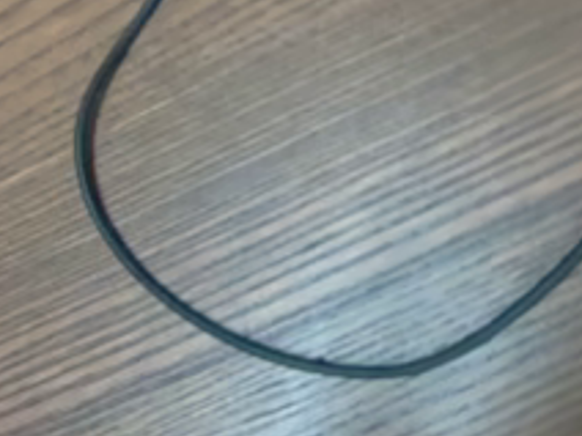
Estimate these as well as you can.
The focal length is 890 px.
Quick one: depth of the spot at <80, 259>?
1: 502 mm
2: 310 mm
2
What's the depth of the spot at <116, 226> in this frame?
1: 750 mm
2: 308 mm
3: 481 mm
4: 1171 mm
2
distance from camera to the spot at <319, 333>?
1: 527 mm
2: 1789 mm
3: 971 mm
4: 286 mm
4
